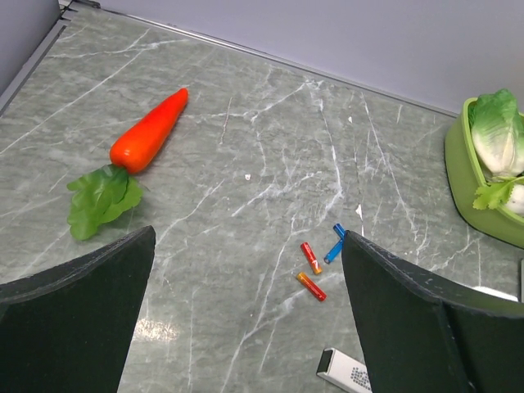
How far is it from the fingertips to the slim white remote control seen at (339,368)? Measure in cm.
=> 26.3cm.
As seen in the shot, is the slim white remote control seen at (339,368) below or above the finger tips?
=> Below.
